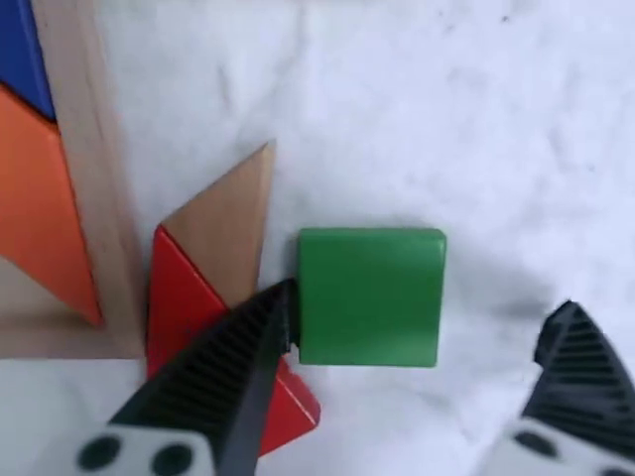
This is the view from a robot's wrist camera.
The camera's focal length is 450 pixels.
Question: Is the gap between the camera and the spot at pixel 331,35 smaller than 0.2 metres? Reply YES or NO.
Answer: YES

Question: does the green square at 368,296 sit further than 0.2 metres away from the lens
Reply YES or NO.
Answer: NO

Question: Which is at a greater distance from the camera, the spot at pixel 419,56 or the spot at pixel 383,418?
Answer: the spot at pixel 383,418

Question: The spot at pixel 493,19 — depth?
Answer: 0.096 metres

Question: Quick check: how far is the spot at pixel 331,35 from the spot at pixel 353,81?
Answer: 0.011 metres

